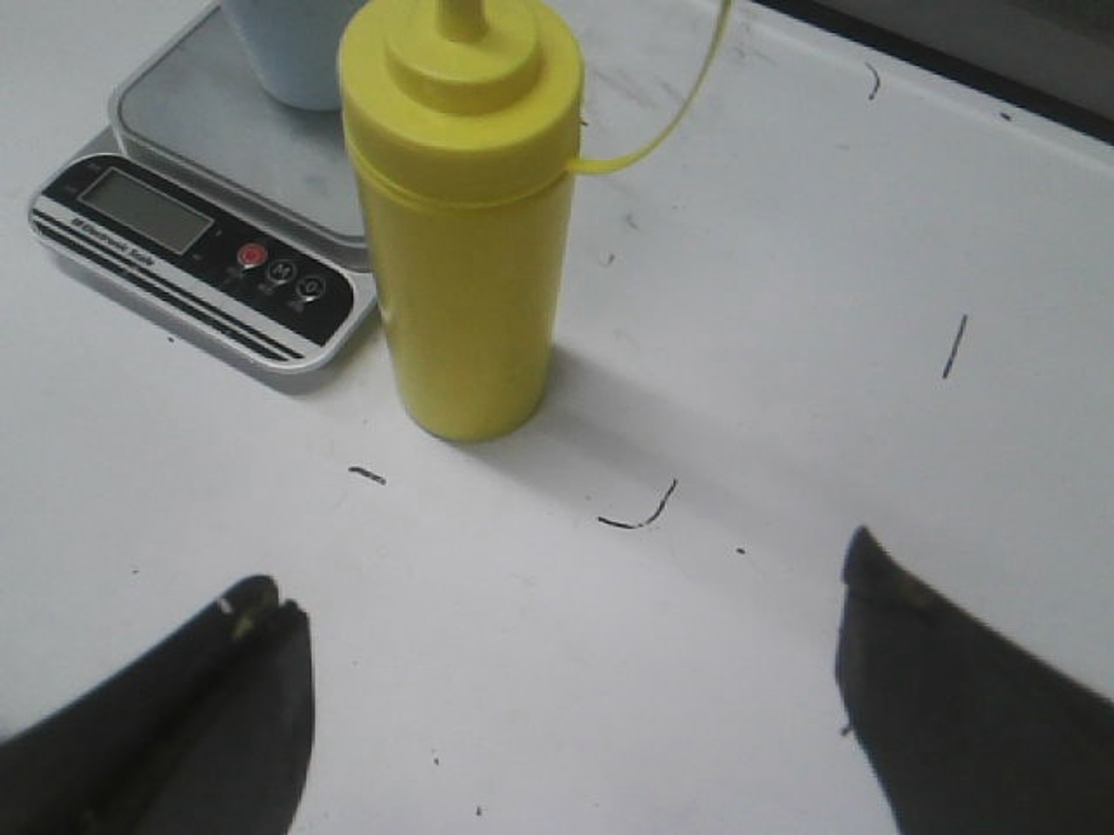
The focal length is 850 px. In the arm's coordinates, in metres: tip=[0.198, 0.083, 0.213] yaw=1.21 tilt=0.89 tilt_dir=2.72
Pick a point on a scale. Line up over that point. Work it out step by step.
Scale: at (211, 209)
Where the gripper would land: (529, 796)
Error right in the picture ≈ -0.136 m
Error up in the picture ≈ 0.220 m
Picture right, in the arm's axes = (cos(yaw), sin(yaw)) = (cos(1.21), sin(1.21)) = (0.353, 0.936)
Picture up, in the arm's axes = (-sin(yaw), cos(yaw)) = (-0.936, 0.353)
Move = error right × picture right + error up × picture up = -0.136 × (0.353, 0.936) + 0.220 × (-0.936, 0.353) = (-0.254, -0.050) m
Goal = tip + move = (0.198, 0.083) + (-0.254, -0.050) = (-0.056, 0.033) m
Length of the move = √((-0.254)² + (-0.050)²) = 0.259 m
Lined up before moving (within 0.02 m)? 0.259 ≥ 0.02, so no
